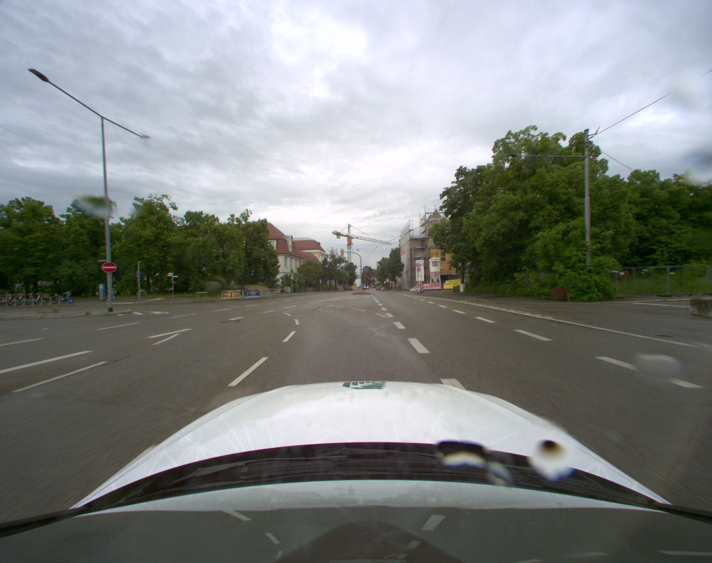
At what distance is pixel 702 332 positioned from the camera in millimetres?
7389

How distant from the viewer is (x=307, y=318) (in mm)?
11355

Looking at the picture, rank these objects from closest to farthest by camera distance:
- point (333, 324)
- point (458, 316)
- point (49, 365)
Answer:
point (49, 365) → point (333, 324) → point (458, 316)

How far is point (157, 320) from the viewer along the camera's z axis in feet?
38.1

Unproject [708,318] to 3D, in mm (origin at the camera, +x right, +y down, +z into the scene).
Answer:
(12548, 1384, 9628)

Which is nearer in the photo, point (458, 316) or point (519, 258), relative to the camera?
point (458, 316)

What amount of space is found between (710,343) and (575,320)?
143 inches

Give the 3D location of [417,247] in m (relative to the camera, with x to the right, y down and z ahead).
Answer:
(12.51, -7.05, 58.90)

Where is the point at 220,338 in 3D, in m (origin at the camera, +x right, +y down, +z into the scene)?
(-3.93, 1.63, 7.48)

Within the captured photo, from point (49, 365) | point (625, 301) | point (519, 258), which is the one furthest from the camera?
point (519, 258)

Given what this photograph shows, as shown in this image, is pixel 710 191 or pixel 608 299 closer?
pixel 608 299

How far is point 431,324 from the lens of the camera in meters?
9.32

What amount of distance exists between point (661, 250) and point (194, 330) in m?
46.5

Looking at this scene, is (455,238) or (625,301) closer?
(625,301)

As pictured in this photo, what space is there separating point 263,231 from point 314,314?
34737mm

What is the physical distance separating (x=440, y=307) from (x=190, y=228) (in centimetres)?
4165

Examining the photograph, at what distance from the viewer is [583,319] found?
32.7ft

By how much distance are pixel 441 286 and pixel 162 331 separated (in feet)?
171

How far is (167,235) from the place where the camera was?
112 feet

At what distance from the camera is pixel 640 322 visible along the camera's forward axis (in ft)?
30.1

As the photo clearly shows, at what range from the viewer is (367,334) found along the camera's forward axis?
766 cm

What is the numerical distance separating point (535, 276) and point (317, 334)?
62.4ft

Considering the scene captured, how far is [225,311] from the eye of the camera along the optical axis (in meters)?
15.1
